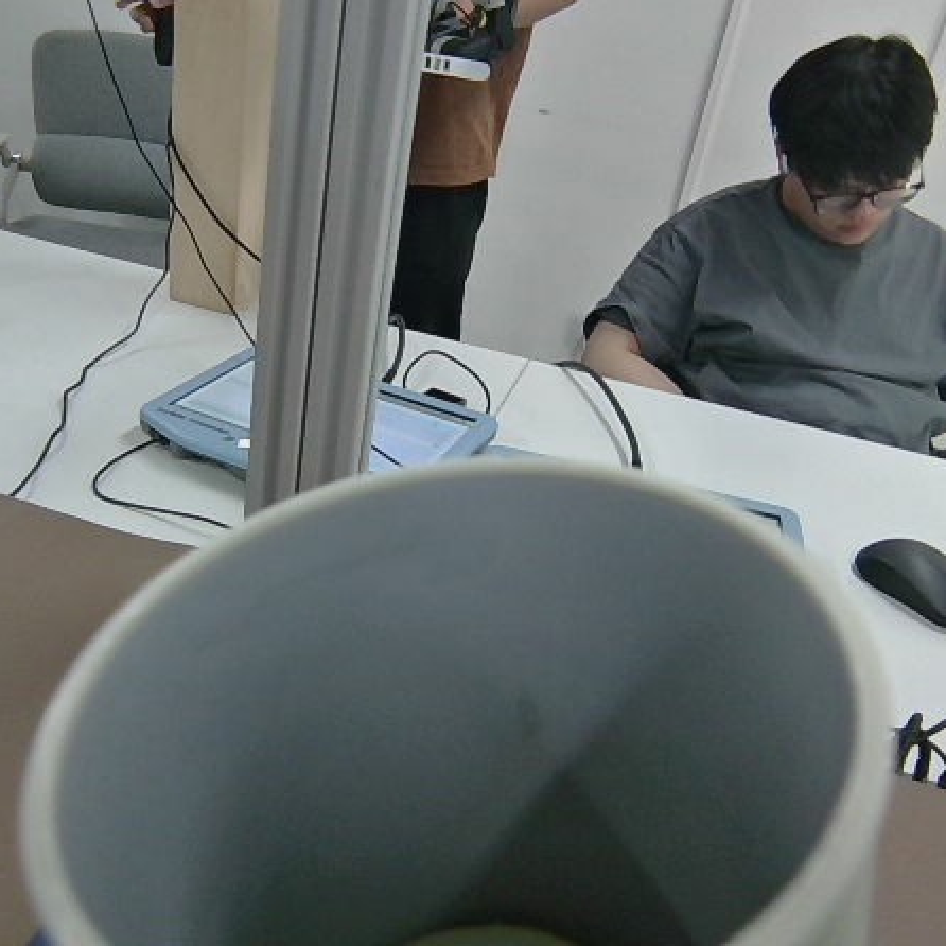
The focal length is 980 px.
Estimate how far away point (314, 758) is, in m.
0.134
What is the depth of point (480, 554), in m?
0.127
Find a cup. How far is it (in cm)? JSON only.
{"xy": [550, 696], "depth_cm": 13.6}
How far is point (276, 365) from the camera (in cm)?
50.9
